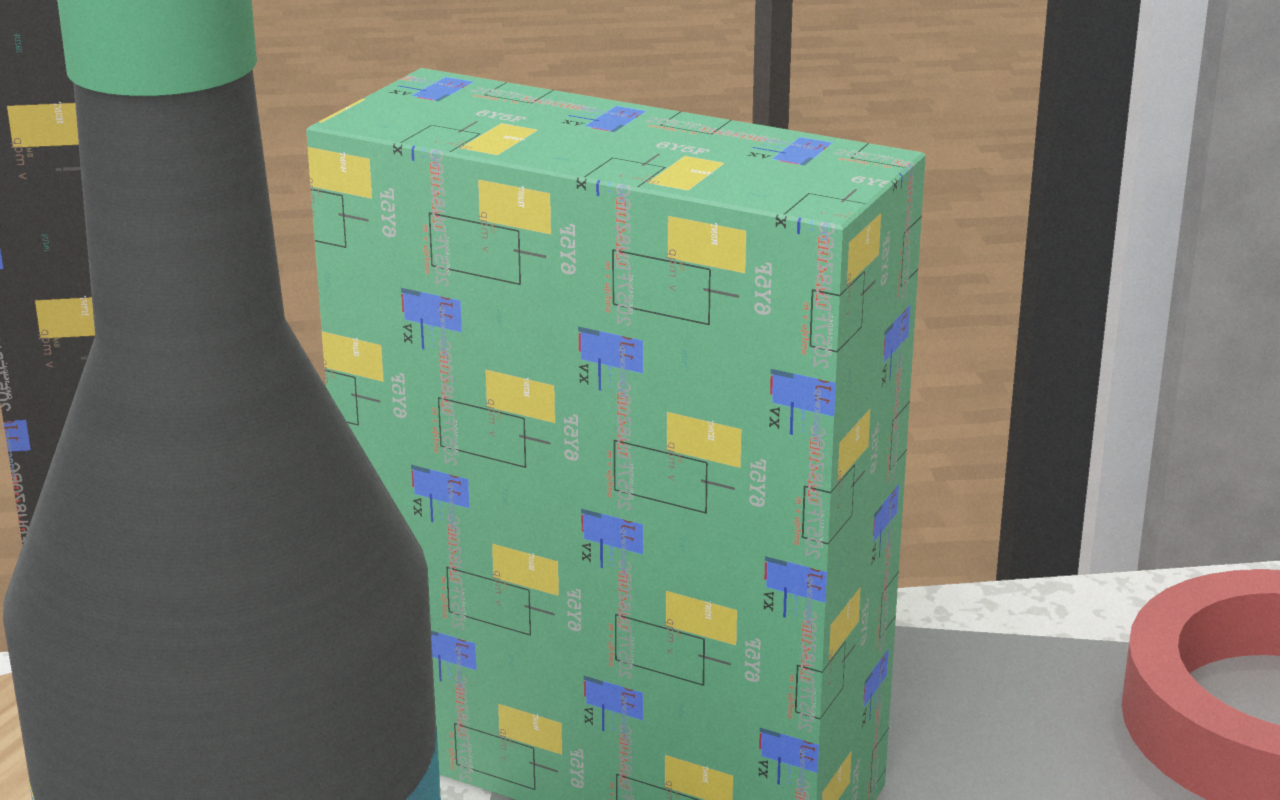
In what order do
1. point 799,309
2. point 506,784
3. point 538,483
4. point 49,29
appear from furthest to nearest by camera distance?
1. point 49,29
2. point 506,784
3. point 538,483
4. point 799,309

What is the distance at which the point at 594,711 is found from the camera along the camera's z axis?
596mm

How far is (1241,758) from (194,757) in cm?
36.1

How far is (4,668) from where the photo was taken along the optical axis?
2.264ft

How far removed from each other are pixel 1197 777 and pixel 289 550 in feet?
1.19

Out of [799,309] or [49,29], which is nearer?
[799,309]

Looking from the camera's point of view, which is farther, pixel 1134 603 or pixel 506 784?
pixel 1134 603

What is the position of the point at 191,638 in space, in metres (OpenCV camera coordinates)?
(-0.074, 0.040, 0.350)

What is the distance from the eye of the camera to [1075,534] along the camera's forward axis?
2302mm

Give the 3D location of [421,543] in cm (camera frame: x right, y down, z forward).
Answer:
(-6.2, 4.1, 60.0)

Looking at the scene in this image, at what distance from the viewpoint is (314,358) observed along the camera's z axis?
303.5cm

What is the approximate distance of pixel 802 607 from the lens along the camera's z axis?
1.795 ft

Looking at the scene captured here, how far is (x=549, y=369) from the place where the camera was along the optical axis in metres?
0.55

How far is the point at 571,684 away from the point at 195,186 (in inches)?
11.37

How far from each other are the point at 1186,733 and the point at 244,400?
0.37 meters

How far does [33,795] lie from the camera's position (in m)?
0.39

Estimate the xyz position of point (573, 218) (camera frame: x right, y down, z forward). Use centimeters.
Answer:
(-1.7, -4.5, 53.0)

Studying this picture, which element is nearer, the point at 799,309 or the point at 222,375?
the point at 222,375

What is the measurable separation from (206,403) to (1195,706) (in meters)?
0.38

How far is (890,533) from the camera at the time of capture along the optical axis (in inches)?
22.92

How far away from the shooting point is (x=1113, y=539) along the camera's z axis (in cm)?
215.1

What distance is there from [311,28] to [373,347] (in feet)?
13.09

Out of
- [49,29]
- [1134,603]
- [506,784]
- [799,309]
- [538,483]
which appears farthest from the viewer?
[49,29]
